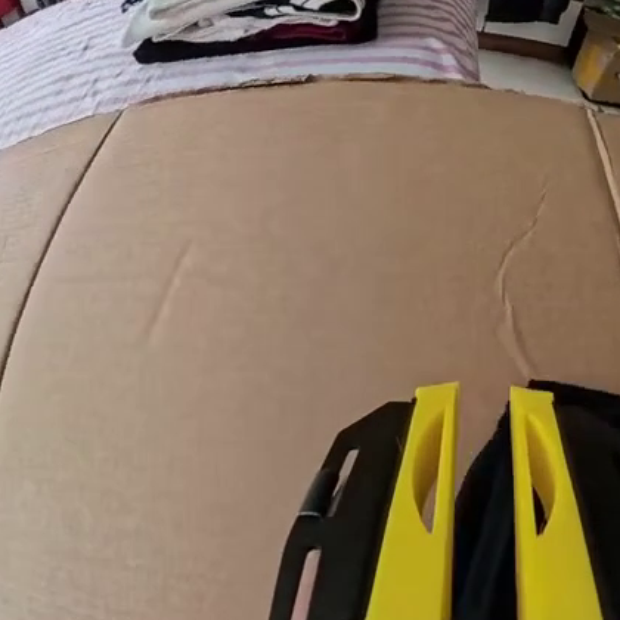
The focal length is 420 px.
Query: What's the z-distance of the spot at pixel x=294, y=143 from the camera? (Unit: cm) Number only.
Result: 39.7
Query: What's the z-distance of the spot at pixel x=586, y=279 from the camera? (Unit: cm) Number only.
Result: 27.0
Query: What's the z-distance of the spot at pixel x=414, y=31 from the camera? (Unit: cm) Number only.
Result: 52.9
